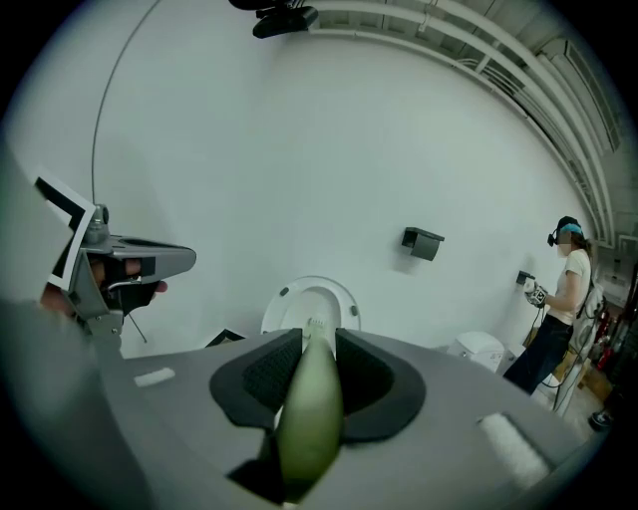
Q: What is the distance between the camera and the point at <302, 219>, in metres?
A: 0.787 metres
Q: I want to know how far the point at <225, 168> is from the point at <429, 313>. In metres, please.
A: 1.473 metres
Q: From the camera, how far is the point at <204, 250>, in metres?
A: 0.728 metres
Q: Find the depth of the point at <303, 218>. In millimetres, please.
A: 785 millimetres
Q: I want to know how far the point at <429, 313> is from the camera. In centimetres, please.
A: 76.5 centimetres
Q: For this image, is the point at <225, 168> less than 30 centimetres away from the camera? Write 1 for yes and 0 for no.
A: 0
